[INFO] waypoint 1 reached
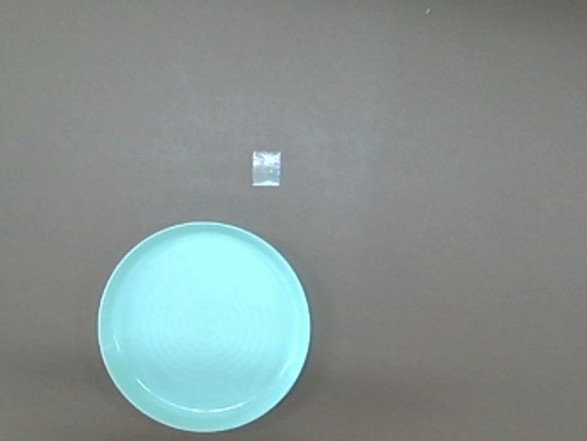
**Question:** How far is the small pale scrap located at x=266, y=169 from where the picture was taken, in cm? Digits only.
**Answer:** 58.8

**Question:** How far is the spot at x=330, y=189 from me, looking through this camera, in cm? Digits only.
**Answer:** 59.1

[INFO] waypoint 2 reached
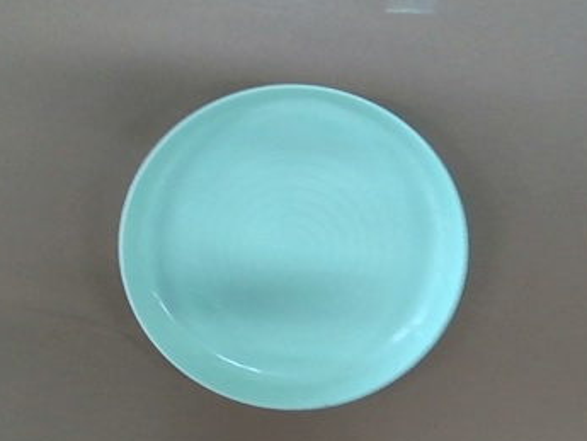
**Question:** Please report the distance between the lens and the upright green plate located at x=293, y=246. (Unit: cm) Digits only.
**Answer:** 36.5

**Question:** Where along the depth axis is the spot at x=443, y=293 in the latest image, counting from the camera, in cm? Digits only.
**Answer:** 36.0

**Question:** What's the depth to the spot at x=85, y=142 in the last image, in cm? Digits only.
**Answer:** 35.0

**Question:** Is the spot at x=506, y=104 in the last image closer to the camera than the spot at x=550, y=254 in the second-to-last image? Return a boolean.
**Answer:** true

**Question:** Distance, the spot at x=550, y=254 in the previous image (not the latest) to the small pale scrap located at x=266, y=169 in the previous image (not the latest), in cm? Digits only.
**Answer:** 26.6

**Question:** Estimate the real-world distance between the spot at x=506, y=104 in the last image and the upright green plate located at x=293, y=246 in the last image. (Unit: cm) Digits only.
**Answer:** 13.1

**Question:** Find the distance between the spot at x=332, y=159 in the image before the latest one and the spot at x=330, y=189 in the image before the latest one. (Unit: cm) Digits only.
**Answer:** 2.7

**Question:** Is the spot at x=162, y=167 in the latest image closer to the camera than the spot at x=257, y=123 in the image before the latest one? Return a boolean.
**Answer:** true

